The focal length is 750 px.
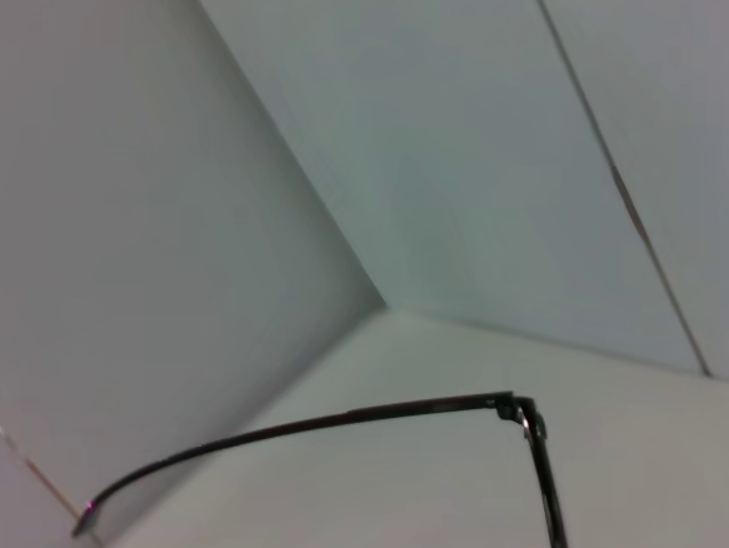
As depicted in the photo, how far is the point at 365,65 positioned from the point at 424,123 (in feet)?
0.219

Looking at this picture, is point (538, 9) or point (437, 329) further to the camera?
point (437, 329)

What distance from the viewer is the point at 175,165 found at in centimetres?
71.0

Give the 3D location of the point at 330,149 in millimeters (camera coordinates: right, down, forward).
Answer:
(-32, -119, 722)

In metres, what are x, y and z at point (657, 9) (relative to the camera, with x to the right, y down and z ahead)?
(0.143, -0.130, 0.373)

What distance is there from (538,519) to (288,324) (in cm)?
37.9

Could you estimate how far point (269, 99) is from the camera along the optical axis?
0.747 m

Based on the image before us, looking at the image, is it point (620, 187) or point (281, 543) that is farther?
point (281, 543)

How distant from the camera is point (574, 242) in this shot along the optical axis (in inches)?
21.37

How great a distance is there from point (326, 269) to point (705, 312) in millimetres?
416

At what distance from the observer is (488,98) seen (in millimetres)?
512

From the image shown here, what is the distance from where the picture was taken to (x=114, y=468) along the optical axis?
70.9 cm

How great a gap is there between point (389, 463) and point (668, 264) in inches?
10.47

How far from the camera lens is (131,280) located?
2.293 ft

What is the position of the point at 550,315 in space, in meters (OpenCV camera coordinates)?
(0.154, 0.035, 0.628)

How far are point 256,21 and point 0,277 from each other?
0.311 m

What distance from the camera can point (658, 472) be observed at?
1.535ft

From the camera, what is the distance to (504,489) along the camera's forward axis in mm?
522

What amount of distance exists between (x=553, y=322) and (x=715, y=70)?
29.5cm

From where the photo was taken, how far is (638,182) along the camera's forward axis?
0.458 meters

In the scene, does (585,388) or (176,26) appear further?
(176,26)

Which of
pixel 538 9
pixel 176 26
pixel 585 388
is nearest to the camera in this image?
pixel 538 9

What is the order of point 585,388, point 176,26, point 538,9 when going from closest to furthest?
1. point 538,9
2. point 585,388
3. point 176,26
